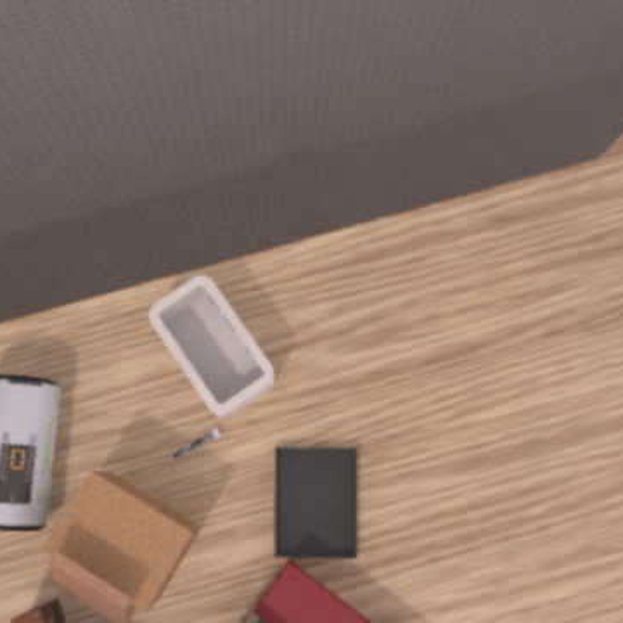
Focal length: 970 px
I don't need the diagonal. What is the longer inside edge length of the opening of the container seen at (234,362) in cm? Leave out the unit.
9.2
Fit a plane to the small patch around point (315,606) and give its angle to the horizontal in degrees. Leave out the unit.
0
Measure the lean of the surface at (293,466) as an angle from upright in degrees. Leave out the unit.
90
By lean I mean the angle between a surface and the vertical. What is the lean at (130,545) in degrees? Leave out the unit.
90
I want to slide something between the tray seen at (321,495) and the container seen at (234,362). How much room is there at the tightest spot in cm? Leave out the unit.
4.3
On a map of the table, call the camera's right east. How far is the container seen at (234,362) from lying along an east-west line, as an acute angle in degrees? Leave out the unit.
55
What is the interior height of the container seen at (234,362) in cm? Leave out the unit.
4.5
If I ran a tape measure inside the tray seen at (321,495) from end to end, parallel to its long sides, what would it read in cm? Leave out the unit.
8.7
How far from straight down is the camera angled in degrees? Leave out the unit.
10
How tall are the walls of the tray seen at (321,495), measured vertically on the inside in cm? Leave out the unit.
0.9
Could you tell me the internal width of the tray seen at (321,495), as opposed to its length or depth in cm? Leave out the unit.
6.5
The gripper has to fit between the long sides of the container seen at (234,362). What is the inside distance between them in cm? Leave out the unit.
4.5
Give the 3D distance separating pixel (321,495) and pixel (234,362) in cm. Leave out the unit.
13.4
